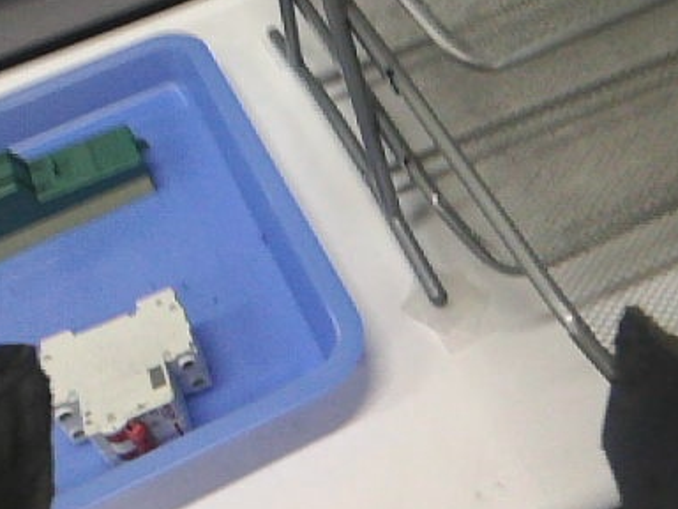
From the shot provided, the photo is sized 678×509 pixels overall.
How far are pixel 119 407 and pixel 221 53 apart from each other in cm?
31.7

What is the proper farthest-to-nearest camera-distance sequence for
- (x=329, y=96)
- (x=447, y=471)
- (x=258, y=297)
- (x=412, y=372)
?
(x=329, y=96) → (x=258, y=297) → (x=412, y=372) → (x=447, y=471)

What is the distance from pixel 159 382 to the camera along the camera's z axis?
0.422 m

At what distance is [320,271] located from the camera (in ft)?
1.505

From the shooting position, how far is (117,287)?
1.684ft

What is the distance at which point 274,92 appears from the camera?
1.985 feet

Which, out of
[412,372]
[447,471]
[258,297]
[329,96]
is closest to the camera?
[447,471]

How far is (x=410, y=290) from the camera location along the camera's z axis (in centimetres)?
47.9

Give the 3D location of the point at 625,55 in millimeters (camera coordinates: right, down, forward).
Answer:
(181, -125, 542)

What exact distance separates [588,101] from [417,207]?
0.125 meters

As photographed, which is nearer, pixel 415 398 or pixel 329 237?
pixel 415 398

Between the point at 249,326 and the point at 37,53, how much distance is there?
34.1 centimetres

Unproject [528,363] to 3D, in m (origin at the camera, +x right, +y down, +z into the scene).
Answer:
(0.095, 0.054, 0.441)

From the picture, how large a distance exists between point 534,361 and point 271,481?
5.62 inches

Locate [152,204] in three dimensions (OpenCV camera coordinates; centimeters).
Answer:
(-11.9, -3.2, 55.1)

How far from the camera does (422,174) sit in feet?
1.421

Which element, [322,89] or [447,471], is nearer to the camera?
[447,471]

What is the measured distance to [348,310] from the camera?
441mm

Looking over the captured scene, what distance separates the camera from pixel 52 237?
1.791ft

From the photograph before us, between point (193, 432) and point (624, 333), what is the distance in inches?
13.02

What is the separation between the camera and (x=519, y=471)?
0.407 metres

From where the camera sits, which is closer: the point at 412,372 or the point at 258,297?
the point at 412,372

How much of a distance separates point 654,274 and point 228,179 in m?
0.261
